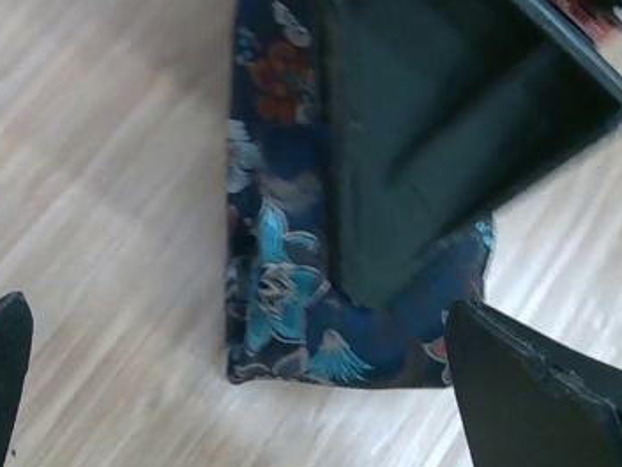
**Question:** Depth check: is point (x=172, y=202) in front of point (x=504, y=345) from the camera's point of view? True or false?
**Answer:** false

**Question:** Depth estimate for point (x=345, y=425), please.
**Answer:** Close to 22.7cm.

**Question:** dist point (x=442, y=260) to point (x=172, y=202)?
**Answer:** approx 9.2cm

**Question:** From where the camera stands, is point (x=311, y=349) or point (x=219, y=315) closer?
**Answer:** Closer: point (x=311, y=349)

